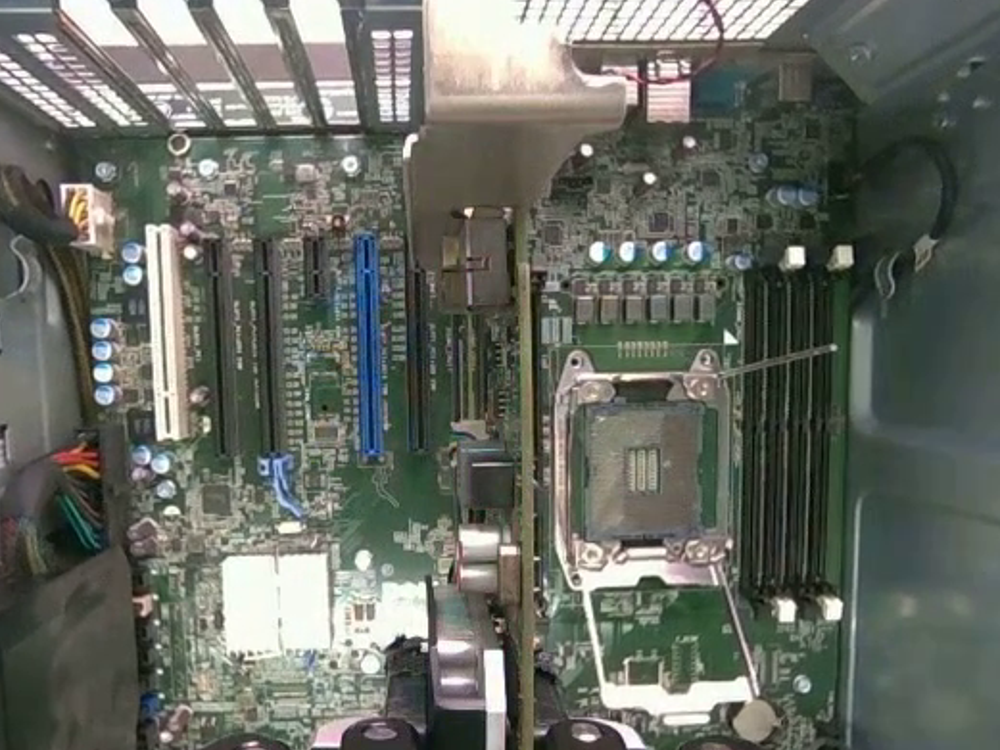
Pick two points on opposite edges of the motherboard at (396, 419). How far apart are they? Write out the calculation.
Physical span ≈ 30.6 cm
Edge pixels: (124, 421), (840, 418)
Span in pixels = √((840 − 124)² + (421 − 418)²) = 716 px
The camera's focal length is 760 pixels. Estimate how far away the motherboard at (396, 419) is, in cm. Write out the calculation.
Depth = focal length × physical span / span in pixels = 760 × 30.6 / 716 = 32.5 cm
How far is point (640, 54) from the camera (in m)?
0.28
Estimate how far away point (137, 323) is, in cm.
31.2
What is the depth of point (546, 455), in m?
0.32
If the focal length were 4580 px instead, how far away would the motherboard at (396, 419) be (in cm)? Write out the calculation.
Depth = focal length × physical span / span in pixels = 4580 × 30.6 / 716 = 195.7 cm
